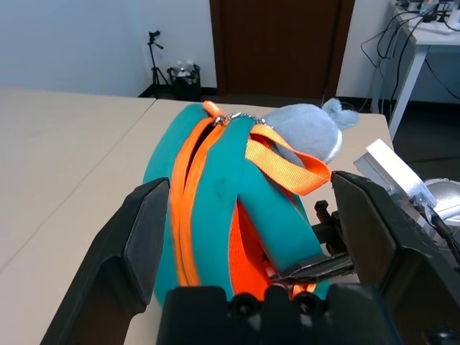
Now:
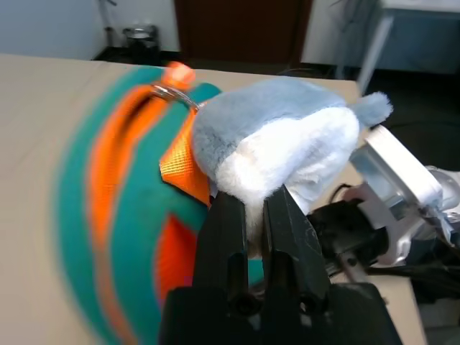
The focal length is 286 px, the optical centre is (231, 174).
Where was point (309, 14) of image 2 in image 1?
[342, 52]
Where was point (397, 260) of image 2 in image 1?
hidden
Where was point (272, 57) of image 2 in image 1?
[305, 91]
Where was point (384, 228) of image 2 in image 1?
hidden
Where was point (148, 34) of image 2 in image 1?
[189, 73]
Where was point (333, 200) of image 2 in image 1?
hidden
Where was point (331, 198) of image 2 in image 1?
hidden
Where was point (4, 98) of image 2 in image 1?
[73, 125]
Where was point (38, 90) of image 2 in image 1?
[99, 119]
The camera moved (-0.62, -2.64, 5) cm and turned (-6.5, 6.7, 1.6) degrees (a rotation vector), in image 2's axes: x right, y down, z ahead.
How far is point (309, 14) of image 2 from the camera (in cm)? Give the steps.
Same point in image 1: (342, 52)
Lens distortion: small
Corrected for the turn = (342, 52) rotated by (6.5, -6.7, -1.6) degrees = (306, 14)
Shift in x = 306 - 309 = -3 px, too small to triangulate
Depth ≈ 189.9 cm
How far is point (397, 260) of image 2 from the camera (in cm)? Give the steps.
Same point in image 1: hidden, so can't triangulate
Depth ≈ 21.5 cm
